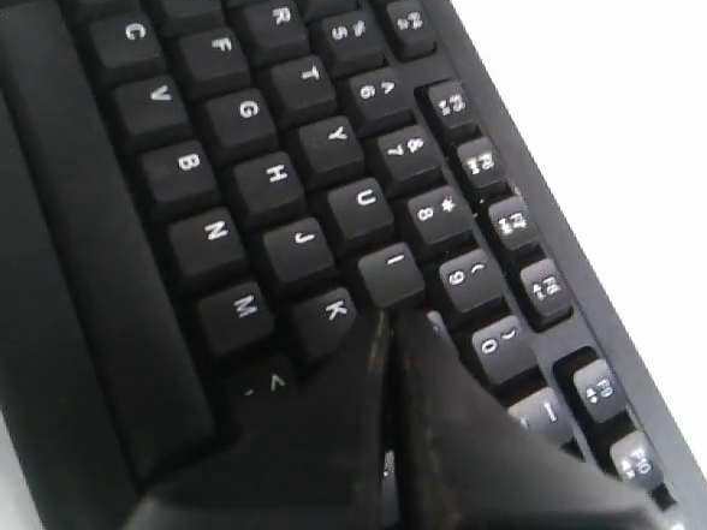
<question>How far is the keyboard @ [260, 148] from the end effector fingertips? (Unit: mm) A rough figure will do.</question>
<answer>70</answer>
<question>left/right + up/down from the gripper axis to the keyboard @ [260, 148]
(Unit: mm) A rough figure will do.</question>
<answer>left 33 / up 37</answer>
